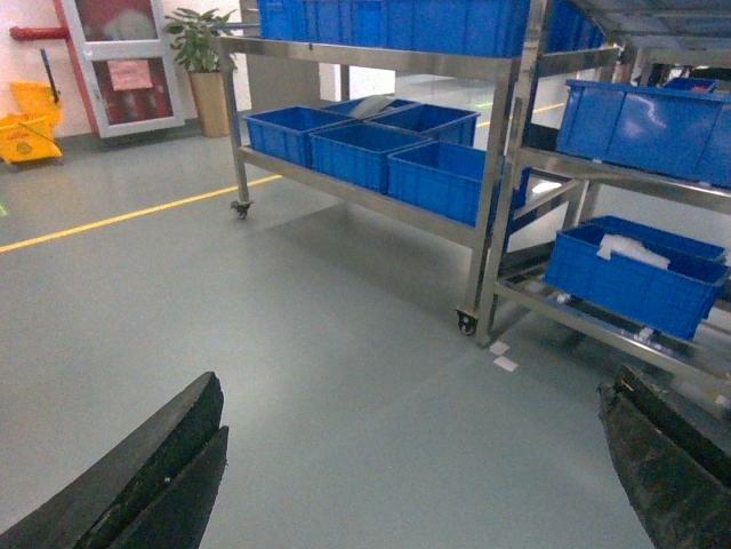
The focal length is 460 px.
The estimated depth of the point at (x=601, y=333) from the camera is 124.2cm.
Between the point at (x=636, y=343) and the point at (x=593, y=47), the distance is 104.5cm.
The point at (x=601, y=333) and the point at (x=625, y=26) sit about 88.7cm from each other.
